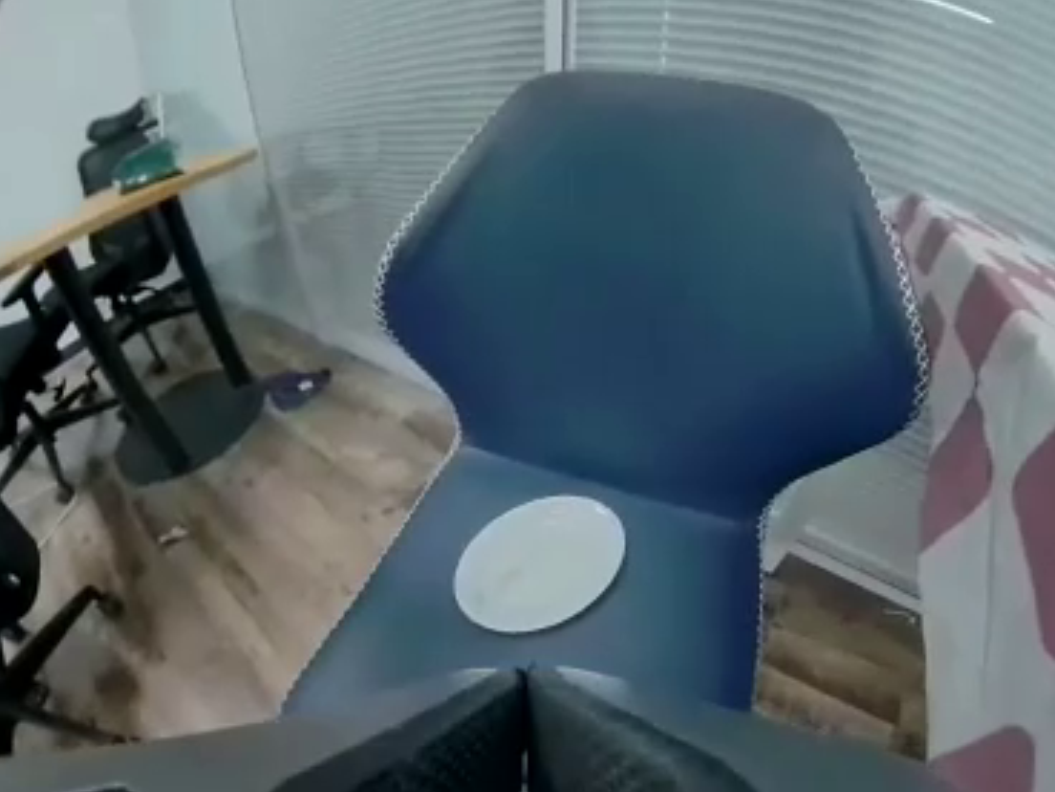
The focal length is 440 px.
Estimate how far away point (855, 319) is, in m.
0.281
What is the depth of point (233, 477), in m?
1.139
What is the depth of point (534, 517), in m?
0.465
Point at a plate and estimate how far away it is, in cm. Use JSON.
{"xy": [540, 566], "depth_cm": 42.9}
